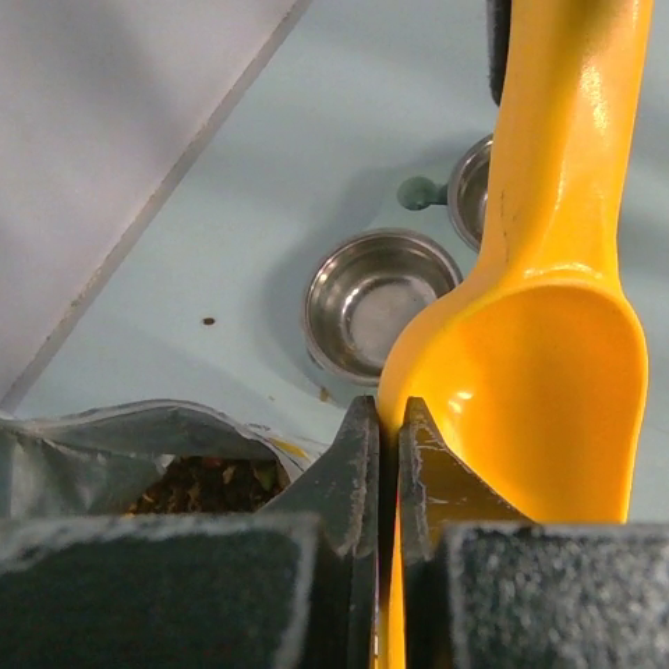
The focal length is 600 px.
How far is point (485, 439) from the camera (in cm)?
14.7
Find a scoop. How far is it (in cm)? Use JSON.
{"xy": [519, 358], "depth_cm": 14.0}
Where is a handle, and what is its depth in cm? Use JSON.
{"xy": [577, 38], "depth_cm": 10.7}
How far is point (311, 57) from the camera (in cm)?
64.1
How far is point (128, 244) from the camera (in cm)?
59.5
